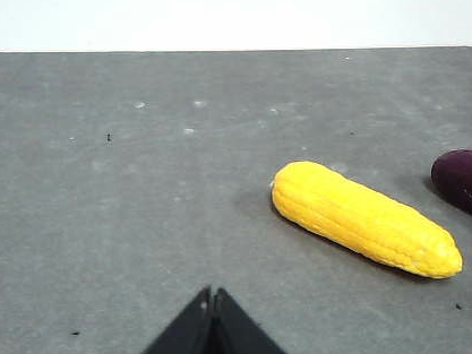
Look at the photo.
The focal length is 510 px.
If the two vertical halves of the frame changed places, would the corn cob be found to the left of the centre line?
Yes.
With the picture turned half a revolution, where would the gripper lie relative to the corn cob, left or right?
Right.
